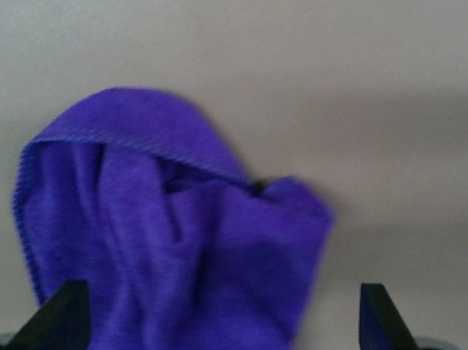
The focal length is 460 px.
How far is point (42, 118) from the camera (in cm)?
22.9
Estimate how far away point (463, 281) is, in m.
0.237
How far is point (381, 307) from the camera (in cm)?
12.8
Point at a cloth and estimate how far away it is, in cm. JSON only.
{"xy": [197, 256], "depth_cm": 20.6}
